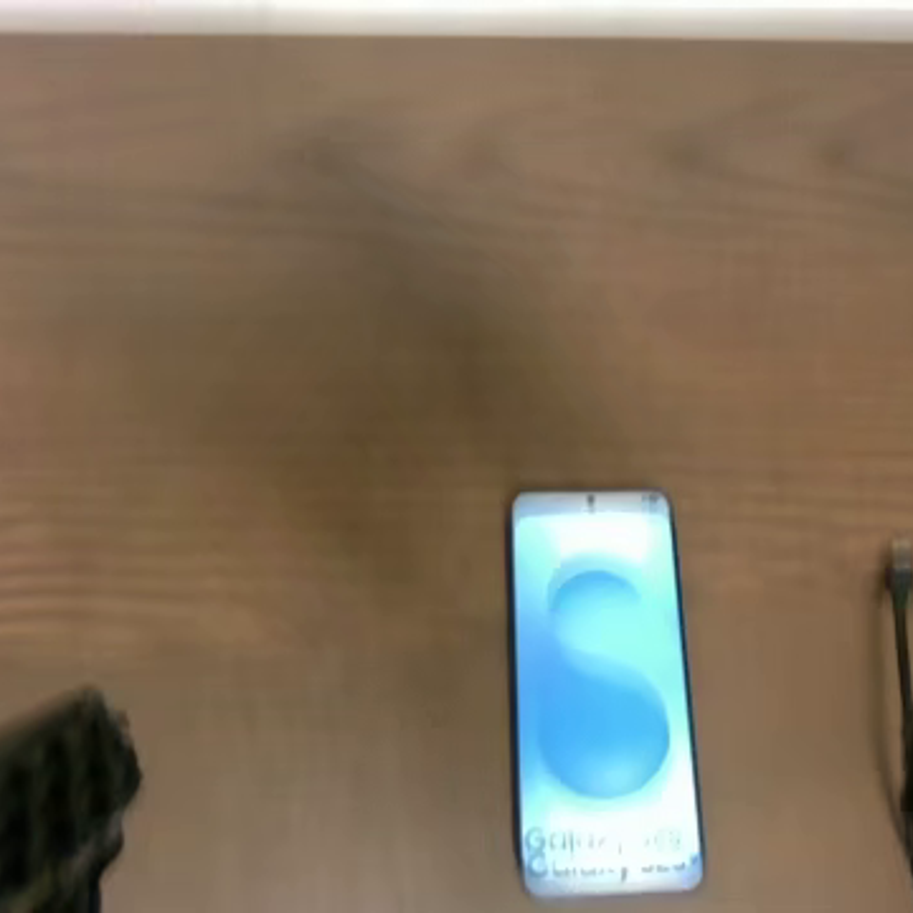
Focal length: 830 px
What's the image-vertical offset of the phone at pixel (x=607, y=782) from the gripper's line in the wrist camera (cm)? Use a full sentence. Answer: In the wrist camera image, the vertical offset of the phone from the gripper's pointing line is 19.4 centimeters down.
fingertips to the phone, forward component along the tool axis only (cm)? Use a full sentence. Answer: Projected onto the approach axis, the distance from the fingertips to the phone comes to 17.2 centimeters.
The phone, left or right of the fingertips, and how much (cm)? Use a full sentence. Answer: Measured left/right from the fingertips, the phone sits 3.3 centimeters right.
